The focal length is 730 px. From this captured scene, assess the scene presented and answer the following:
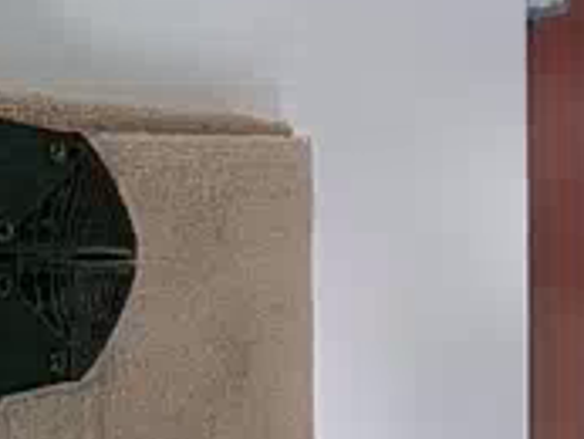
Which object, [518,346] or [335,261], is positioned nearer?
[335,261]

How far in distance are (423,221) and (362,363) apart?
9.0 centimetres

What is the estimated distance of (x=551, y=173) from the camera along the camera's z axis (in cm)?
259.3

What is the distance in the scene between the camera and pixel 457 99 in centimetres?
43.3

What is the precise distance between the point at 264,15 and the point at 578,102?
8.544 feet

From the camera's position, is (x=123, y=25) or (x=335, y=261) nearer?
(x=123, y=25)

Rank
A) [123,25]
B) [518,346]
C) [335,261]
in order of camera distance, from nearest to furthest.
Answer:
[123,25] → [335,261] → [518,346]

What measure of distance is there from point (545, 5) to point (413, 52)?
1809 millimetres

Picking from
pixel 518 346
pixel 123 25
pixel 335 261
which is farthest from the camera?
pixel 518 346

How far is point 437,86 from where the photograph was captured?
41.8cm

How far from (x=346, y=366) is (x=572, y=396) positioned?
113.26 inches

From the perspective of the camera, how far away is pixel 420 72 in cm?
40.4

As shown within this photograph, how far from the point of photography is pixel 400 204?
40.3 cm

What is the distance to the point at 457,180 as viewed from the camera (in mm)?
444

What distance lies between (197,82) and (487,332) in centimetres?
29.5

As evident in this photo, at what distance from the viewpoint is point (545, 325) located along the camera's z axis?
2.70 metres

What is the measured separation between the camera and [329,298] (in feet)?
1.21

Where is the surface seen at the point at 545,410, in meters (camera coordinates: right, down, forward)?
(1.006, 0.758, 2.776)

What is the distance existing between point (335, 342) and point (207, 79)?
0.15m

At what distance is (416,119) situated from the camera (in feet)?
1.33

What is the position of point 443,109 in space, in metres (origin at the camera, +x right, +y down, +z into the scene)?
(0.090, -0.064, 0.425)

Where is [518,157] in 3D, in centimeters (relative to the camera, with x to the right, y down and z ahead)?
(15.9, -4.4, 50.0)
